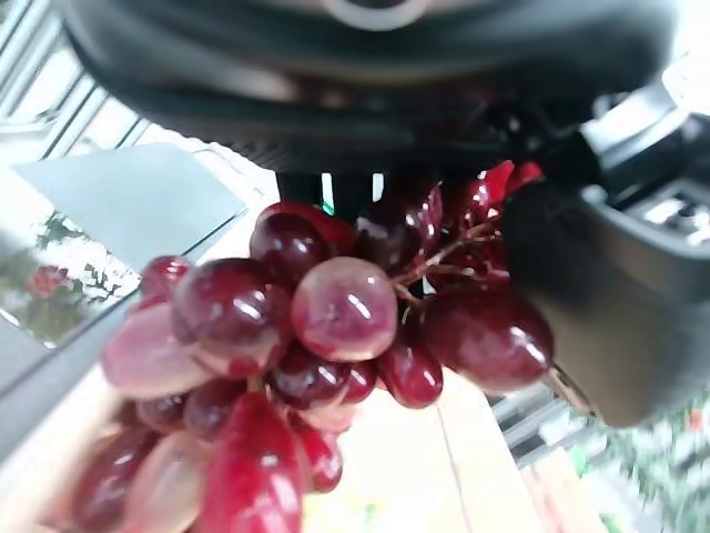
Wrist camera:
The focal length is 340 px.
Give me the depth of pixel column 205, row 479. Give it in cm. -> 6.3 cm
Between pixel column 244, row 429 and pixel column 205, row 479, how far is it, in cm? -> 1.1 cm
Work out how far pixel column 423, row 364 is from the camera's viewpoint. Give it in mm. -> 78 mm
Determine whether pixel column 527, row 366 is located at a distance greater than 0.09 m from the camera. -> No
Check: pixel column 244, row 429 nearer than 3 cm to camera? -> No
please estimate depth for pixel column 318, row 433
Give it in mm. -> 92 mm
